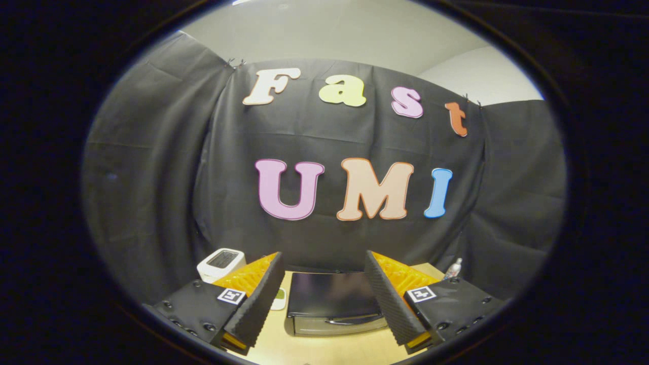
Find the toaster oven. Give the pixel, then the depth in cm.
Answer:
(332, 303), 40.9 cm

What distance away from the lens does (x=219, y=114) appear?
2.041 feet

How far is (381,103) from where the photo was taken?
687 mm

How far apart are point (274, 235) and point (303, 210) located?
19.8cm

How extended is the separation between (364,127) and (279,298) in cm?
98.0

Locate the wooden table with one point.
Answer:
(324, 350)

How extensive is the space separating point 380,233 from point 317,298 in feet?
1.49

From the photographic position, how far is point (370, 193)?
2.326 feet

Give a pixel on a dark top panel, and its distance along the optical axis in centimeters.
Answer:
(221, 262), 44.8 centimeters

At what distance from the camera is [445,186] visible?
29.29 inches

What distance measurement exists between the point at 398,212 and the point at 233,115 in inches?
38.05

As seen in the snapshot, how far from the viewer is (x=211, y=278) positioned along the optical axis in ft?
1.16

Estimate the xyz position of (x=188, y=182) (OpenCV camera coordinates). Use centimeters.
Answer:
(-65.2, -3.5, 57.7)

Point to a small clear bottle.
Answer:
(454, 267)

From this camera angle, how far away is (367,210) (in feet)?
2.35

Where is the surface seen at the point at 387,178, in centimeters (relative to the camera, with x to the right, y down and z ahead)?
(26.9, -5.7, 70.9)

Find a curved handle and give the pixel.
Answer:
(351, 320)

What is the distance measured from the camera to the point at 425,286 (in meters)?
0.06

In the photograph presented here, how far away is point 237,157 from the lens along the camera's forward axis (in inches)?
26.19
